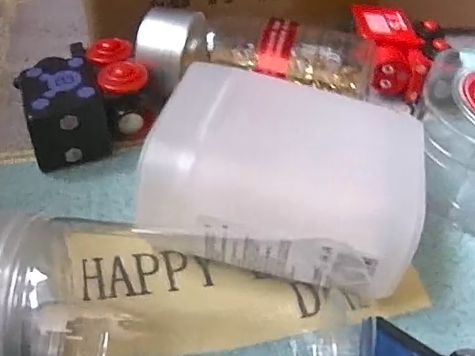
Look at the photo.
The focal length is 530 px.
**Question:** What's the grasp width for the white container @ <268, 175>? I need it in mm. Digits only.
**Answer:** 81

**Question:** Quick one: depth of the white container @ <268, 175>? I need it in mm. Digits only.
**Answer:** 143

